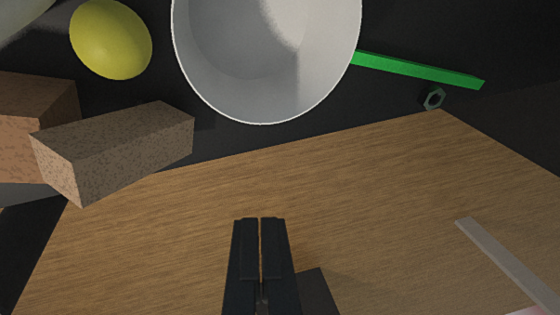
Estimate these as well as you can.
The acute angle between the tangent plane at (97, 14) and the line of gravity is 42°.
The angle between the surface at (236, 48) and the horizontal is 0°.
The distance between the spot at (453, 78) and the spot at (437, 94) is 2.7 cm.
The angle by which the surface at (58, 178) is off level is 43°.
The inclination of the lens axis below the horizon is 52°.
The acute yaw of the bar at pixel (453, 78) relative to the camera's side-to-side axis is 15°.
